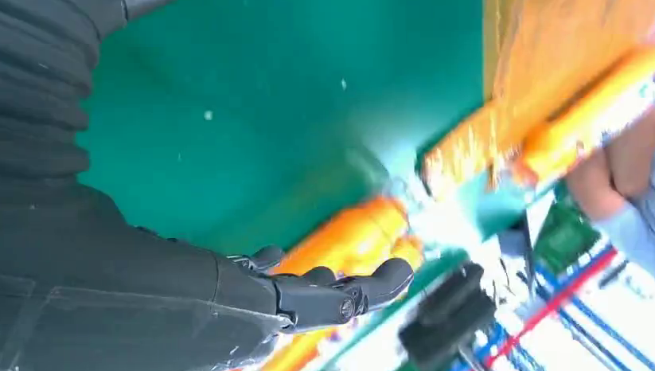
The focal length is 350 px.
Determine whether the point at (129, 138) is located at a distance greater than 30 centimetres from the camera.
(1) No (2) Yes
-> (1)
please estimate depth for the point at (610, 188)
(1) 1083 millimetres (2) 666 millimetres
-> (2)
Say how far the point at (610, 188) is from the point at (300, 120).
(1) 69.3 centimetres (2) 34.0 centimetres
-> (1)
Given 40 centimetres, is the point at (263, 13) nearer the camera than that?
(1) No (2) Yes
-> (2)
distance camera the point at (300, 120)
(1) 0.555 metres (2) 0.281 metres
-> (2)
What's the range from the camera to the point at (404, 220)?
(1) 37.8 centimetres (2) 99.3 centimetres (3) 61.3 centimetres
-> (1)
